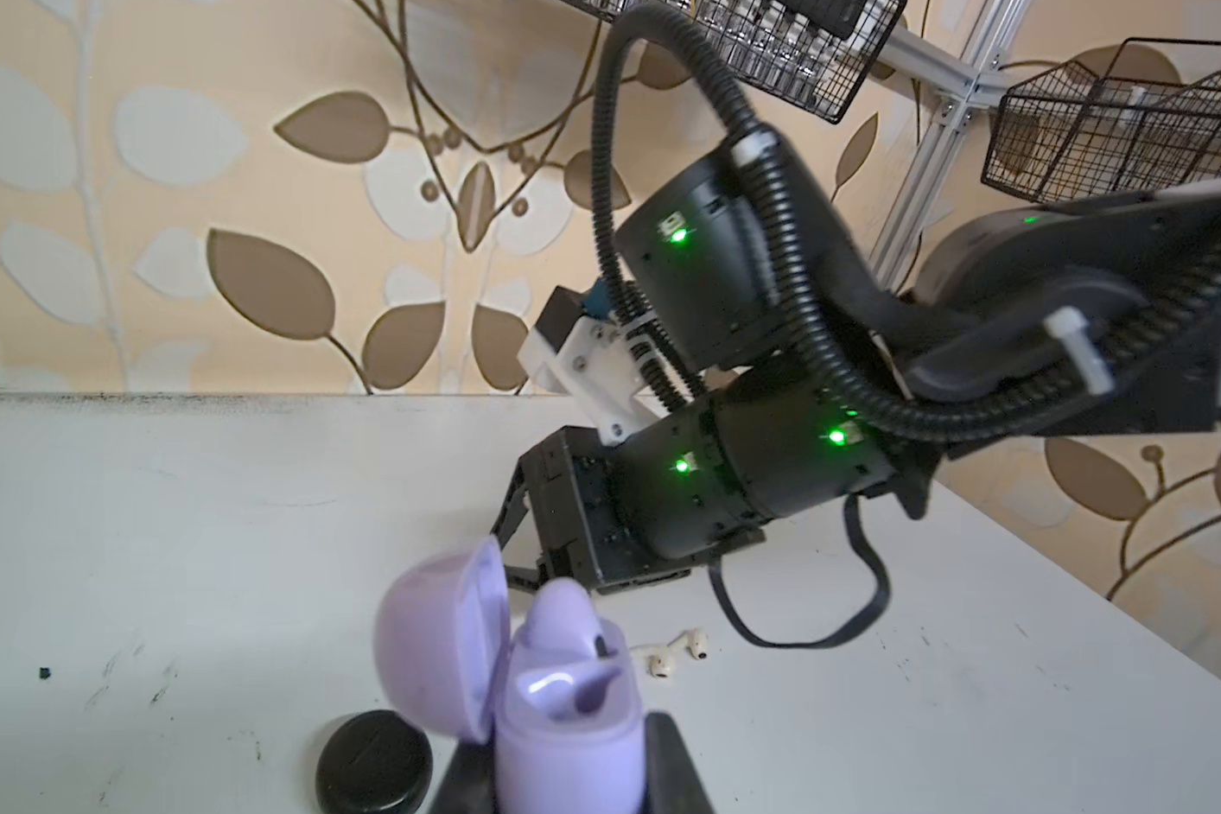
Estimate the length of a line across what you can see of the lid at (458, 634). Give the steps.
Real size: about 2.0 cm
Edge pixels: (377, 619), (507, 644)
Size in the image = sqrt((507 - 377)^2 + (644 - 619)^2) = 132 px
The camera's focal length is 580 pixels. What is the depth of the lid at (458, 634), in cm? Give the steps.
Depth = focal length * real size / size in the image = 580 * 2.0 / 132 = 8.8 cm
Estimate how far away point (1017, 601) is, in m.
0.534
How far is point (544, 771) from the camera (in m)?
0.070
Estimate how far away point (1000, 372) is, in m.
0.157
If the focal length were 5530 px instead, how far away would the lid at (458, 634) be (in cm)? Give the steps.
Depth = focal length * real size / size in the image = 5530 * 2.0 / 132 = 83.8 cm
